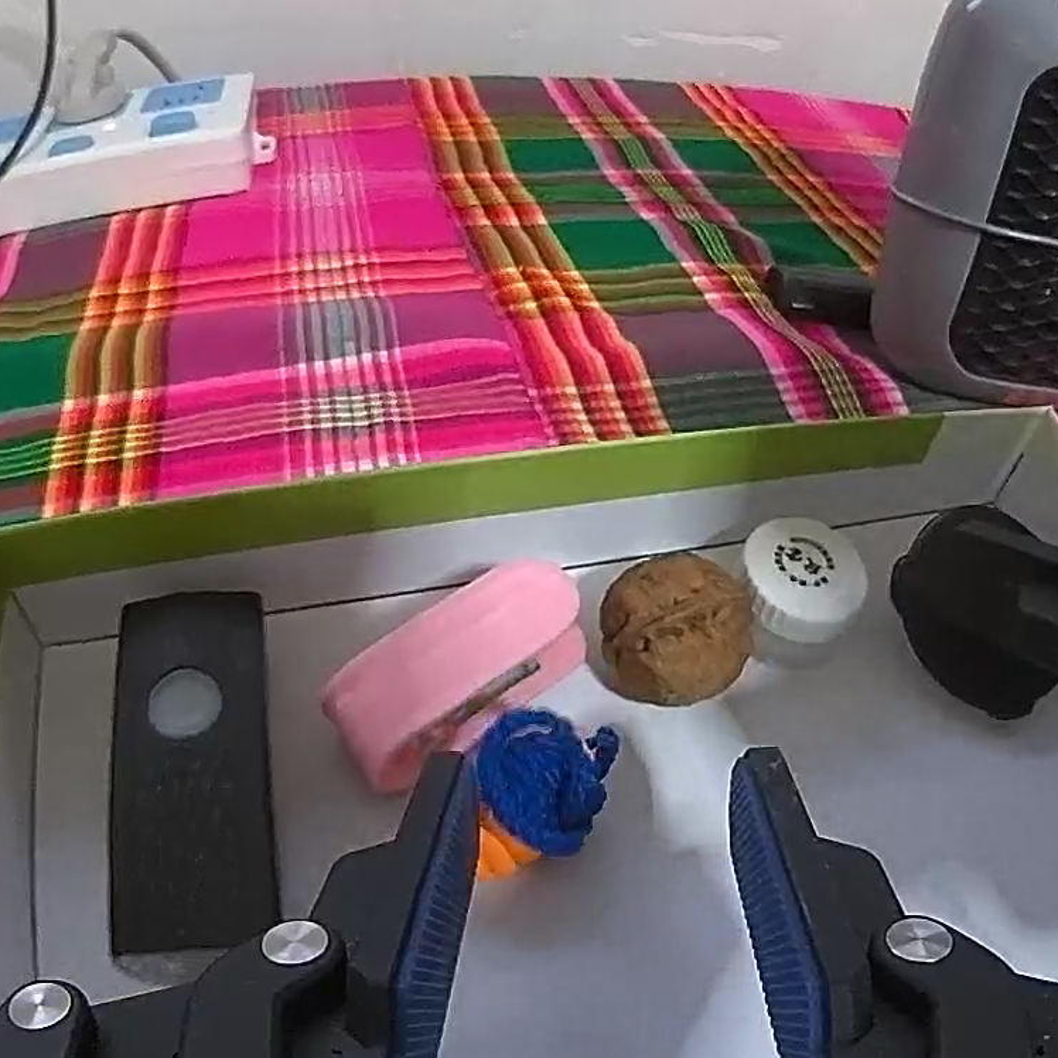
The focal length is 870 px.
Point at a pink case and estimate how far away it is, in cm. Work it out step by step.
Pixel: (504, 635)
Edge pixels: (347, 745), (577, 585)
Apparent span = √((577 − 347)² + (745 − 585)²) = 280 px
Actual span ≈ 4.7 cm
Distance from the camera = focal length × actual span / apparent span = 870 × 4.7 / 280 = 14.6 cm
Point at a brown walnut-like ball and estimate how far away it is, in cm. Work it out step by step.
Pixel: (676, 615)
Edge pixels: (676, 553), (676, 705)
Apparent span = 705 − 553 = 152 px
Actual span ≈ 2.8 cm
Distance from the camera = focal length × actual span / apparent span = 870 × 2.8 / 152 = 16.0 cm
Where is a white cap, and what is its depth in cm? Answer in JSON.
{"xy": [811, 583], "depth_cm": 16.7}
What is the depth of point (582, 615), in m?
0.174
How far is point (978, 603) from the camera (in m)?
0.137
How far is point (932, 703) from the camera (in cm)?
17.4
